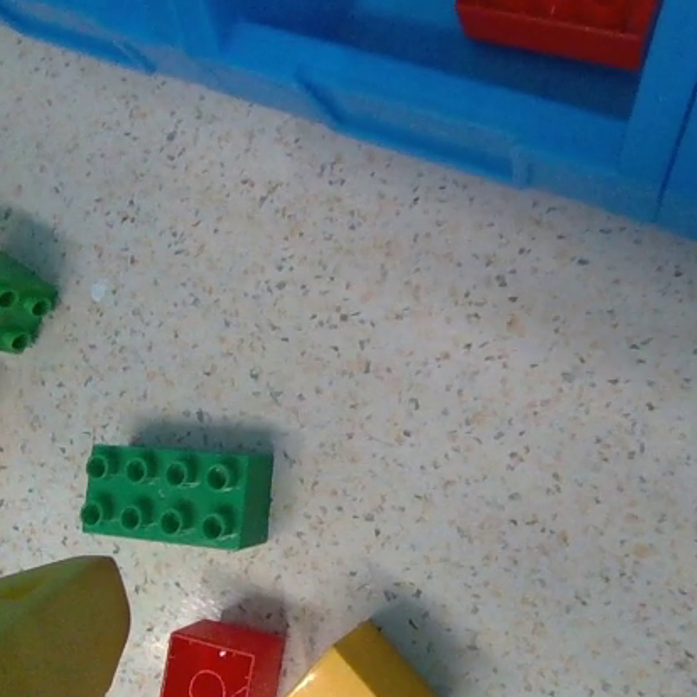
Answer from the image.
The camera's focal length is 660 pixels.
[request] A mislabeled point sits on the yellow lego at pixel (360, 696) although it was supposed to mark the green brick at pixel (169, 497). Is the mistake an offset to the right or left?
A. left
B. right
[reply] B
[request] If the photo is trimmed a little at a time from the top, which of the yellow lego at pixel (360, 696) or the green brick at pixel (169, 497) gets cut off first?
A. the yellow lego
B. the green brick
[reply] B
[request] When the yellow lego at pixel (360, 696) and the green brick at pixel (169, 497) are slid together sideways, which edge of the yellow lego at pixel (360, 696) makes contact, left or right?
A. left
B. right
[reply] A
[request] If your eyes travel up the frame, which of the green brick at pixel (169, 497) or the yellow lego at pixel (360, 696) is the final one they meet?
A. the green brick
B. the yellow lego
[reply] A
